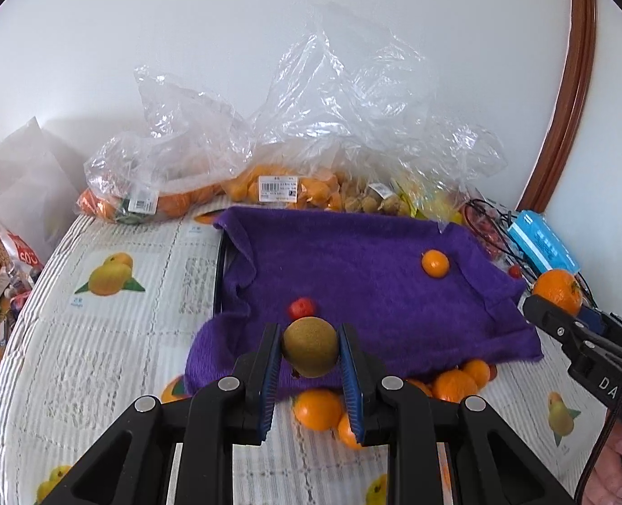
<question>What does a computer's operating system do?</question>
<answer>It manages the computer's hardware and lets other programs run on it.</answer>
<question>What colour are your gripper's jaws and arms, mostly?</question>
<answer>They are mostly black.</answer>
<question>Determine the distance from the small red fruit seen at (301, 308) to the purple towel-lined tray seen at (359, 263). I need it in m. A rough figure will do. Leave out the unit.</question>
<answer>0.12</answer>
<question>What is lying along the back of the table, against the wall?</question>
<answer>Clear plastic bags of fruit</answer>
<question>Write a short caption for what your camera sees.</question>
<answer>A robot gripper holds a round brown fruit in front of a cloth-lined tray, with more fruit scattered around the table.</answer>
